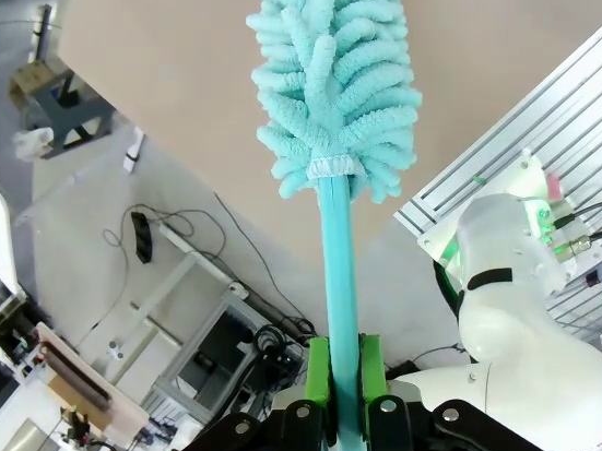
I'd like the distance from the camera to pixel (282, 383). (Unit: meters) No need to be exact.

1.89 meters.

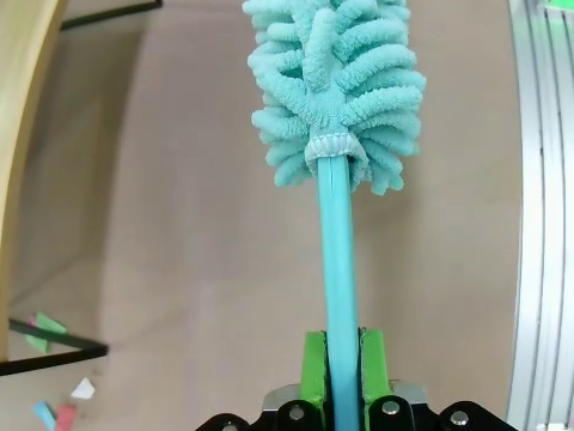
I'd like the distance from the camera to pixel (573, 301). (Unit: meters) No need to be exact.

0.45 meters.

